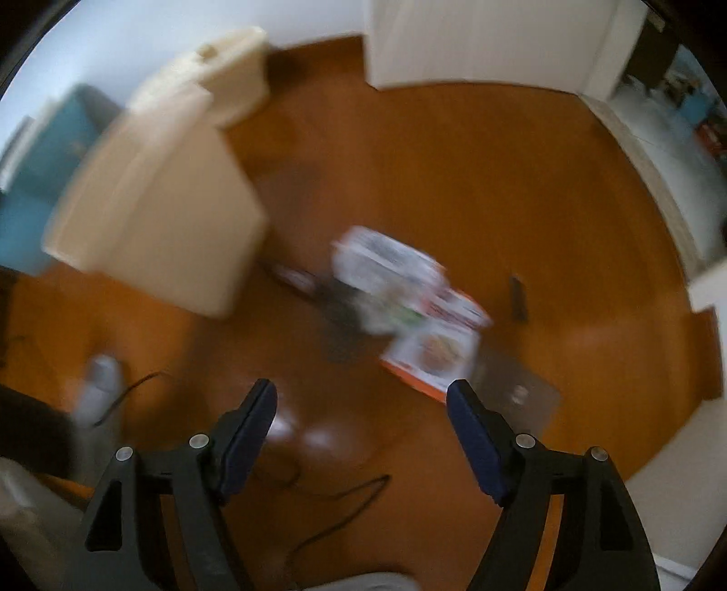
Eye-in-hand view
**The floor at [522, 182] is how far from the camera?**
Estimated at 40.3 cm.

**Depth ordering question: the point at [451, 505] in front of the point at [226, 342] relative to the camera? Answer yes or no.**
yes

**Estimate the camera's range to the point at [540, 422].**
That's 30.7 cm.

**How far into the scene is the point at [469, 92], counting from the camera?**
Around 48.0 cm.

